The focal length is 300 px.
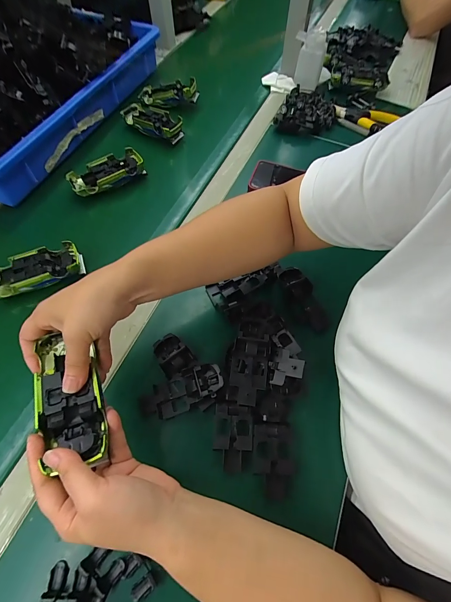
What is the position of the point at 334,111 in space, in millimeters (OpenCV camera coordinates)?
(233, -406, 634)

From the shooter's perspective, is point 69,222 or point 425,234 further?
point 69,222

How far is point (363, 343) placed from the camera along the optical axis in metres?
0.273

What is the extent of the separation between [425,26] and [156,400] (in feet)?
3.632

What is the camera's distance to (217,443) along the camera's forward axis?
326mm

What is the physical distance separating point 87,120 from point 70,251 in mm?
300

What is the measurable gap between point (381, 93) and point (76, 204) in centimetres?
69.6

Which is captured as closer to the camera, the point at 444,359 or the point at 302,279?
the point at 444,359

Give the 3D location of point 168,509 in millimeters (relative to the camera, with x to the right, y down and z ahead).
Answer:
(-44, 160, 227)

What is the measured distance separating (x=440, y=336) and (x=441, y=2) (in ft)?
3.209

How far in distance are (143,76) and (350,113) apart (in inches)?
17.86

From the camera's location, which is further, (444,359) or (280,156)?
(280,156)

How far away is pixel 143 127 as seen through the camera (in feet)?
1.915

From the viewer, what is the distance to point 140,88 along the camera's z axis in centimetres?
64.7

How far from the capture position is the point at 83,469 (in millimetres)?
224

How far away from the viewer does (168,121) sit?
0.587 m

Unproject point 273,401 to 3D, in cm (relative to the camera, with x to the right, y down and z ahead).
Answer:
(5.8, 11.9, 35.3)

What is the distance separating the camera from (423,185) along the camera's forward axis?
213 mm

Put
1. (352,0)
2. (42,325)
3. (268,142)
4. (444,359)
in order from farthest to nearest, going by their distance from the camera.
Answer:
(352,0), (268,142), (42,325), (444,359)

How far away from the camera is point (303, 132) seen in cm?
61.0

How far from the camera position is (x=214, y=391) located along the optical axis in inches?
13.37

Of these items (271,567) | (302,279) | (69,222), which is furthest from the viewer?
(69,222)

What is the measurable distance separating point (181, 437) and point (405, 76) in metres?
0.932
